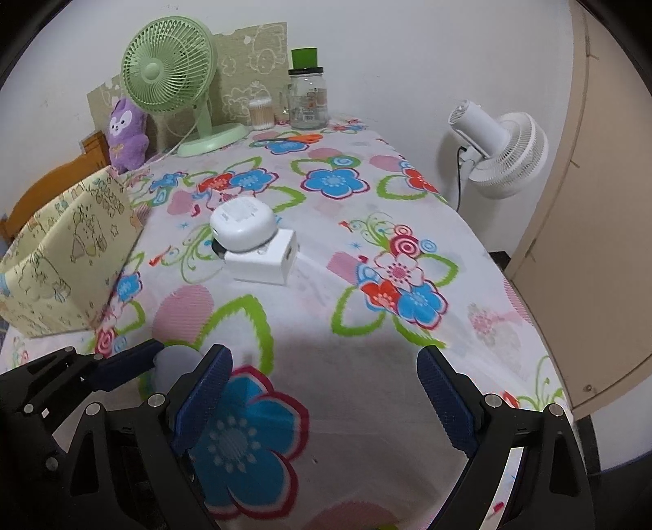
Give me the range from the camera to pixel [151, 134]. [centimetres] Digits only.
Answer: 48.0
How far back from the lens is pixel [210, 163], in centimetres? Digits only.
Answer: 37.0
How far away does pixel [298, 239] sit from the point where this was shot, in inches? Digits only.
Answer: 8.5
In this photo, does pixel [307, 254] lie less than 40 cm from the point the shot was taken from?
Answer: Yep
